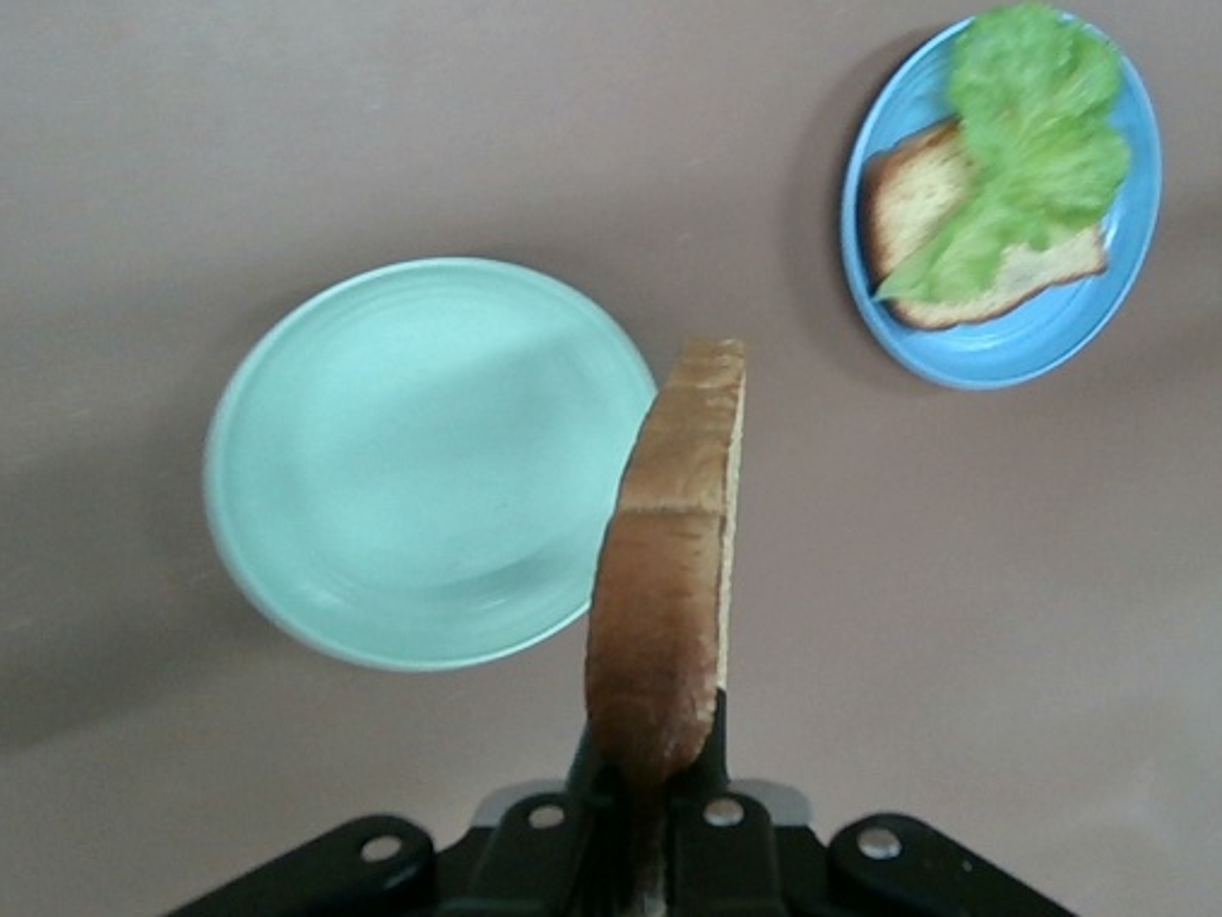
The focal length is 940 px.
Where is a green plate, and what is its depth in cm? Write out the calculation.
Position in the image: (422, 444)
Edge pixels: (353, 661), (479, 262)
Apparent size = sqrt((479 - 353)**2 + (661 - 262)**2) = 418 px
True size ~ 19.6 cm
Depth = focal length * true size / apparent size = 940 * 19.6 / 418 = 44.1 cm
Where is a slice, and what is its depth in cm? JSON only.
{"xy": [917, 184], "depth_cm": 47.2}
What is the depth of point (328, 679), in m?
0.46
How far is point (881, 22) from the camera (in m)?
0.47
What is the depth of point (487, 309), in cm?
42.8
